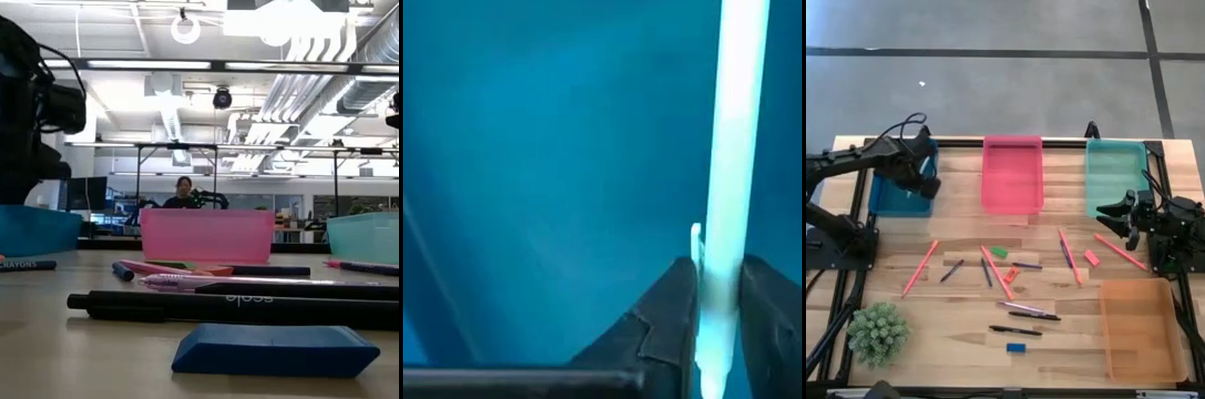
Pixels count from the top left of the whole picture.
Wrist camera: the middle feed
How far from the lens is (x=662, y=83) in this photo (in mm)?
143

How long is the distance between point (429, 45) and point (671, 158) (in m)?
0.093

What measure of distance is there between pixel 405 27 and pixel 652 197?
10.5cm

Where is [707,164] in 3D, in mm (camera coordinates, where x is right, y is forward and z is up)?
(35, 144, 12)

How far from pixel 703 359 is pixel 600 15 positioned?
11.0 cm

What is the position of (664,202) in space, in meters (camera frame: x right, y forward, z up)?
(0.022, 0.151, -0.001)

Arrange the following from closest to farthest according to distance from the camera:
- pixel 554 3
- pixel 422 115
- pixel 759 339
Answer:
pixel 759 339 < pixel 554 3 < pixel 422 115

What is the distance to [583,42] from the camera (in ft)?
0.487

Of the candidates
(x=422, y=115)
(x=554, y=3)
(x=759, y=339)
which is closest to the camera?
(x=759, y=339)

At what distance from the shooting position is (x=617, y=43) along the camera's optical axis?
0.145 metres

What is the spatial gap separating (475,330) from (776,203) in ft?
0.412

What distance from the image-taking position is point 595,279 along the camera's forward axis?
0.539ft

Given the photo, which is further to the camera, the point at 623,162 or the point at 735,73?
the point at 623,162

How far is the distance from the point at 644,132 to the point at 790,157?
0.049m

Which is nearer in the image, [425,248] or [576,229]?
[576,229]

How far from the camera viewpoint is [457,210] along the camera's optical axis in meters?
0.175

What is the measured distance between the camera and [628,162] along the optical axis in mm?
152

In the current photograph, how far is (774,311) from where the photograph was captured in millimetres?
72

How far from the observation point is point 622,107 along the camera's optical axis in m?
0.149

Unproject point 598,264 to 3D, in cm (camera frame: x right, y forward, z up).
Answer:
(-0.1, 16.3, -2.4)

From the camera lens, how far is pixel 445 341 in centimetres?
17.9

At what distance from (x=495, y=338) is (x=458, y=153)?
72 millimetres

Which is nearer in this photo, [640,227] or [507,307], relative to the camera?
[640,227]
